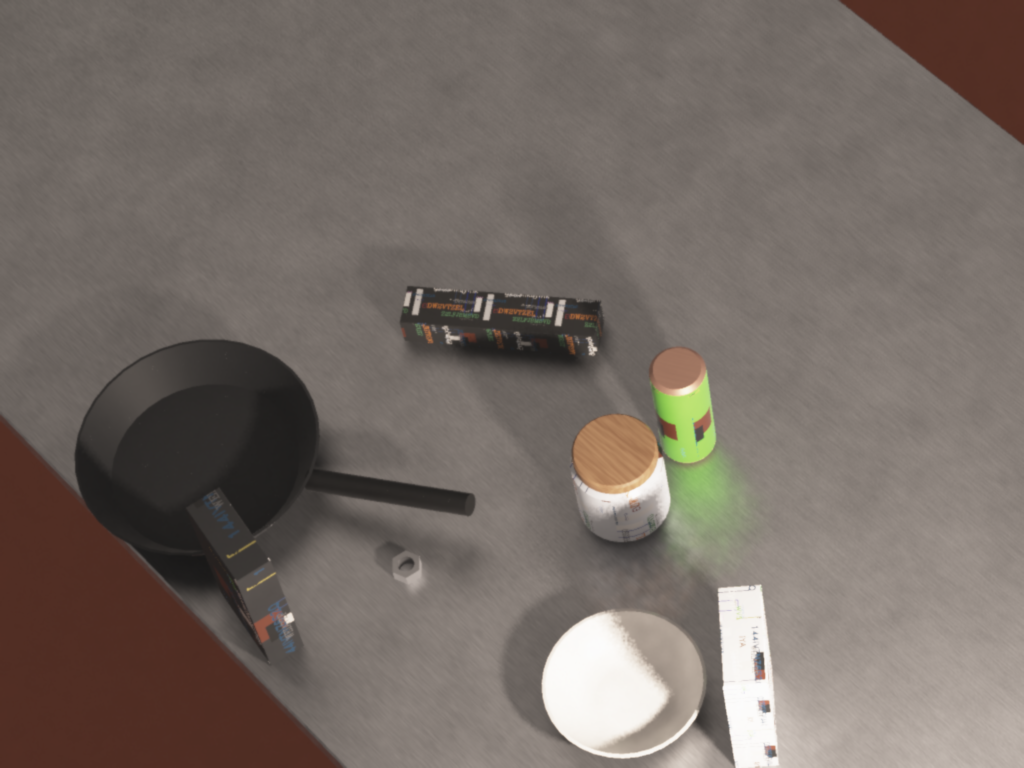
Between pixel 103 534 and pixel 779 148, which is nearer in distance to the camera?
pixel 779 148

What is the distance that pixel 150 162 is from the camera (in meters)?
3.465

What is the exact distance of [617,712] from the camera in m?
3.073

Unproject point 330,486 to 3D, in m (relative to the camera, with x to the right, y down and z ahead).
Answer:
(-0.172, 0.097, 3.186)

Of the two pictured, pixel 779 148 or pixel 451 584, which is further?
pixel 779 148

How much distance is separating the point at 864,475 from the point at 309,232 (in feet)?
2.065

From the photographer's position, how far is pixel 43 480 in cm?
417.2

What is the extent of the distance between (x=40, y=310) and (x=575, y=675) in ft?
2.298

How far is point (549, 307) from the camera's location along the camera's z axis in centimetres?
327.1

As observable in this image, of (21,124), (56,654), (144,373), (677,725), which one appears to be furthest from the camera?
(56,654)

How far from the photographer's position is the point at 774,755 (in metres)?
3.013

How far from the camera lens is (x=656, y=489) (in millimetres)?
3113

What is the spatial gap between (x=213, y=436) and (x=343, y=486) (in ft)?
0.564

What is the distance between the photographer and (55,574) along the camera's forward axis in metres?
4.100

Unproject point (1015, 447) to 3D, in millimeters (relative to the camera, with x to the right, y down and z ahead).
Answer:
(475, 60, 3169)

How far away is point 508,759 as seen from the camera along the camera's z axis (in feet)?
10.063

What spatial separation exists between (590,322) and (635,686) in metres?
0.380

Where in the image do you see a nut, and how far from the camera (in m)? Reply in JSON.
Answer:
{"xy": [403, 560], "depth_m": 3.179}

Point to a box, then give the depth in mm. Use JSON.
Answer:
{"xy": [245, 576], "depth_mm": 3004}
